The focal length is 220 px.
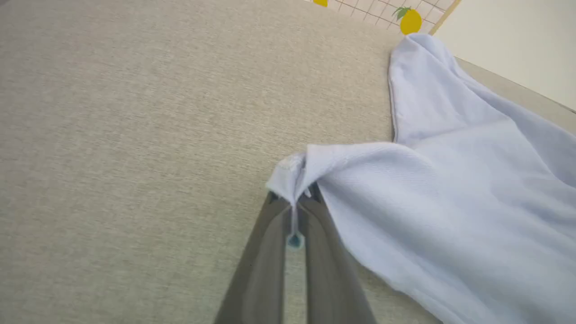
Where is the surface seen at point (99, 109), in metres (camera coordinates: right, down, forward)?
(-0.147, -0.035, 0.169)

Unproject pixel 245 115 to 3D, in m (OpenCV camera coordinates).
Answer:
(-0.036, -0.034, 0.194)

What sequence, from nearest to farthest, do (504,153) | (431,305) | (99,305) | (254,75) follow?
(99,305) < (431,305) < (254,75) < (504,153)

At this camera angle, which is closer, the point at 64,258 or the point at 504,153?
the point at 64,258

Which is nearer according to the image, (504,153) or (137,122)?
(137,122)

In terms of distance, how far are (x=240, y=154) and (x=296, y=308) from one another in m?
0.115

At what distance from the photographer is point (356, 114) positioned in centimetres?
22.5

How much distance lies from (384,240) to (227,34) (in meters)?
0.255

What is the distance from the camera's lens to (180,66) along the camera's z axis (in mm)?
204

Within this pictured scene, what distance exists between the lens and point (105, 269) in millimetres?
128

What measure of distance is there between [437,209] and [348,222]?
94 mm

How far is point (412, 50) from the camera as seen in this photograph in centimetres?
28.7

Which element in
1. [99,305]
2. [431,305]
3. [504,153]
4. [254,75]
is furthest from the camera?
[504,153]

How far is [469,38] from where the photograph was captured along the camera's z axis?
944 millimetres

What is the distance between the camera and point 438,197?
0.198 meters

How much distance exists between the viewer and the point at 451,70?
0.304 meters

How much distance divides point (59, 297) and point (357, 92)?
0.287m

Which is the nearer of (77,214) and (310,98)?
(77,214)

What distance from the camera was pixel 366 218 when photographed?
6.64 inches

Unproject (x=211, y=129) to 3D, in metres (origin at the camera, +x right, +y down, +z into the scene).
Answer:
(-0.062, -0.020, 0.180)

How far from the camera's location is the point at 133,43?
0.680 ft

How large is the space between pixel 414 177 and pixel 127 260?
223 mm

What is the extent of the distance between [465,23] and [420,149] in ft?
3.539
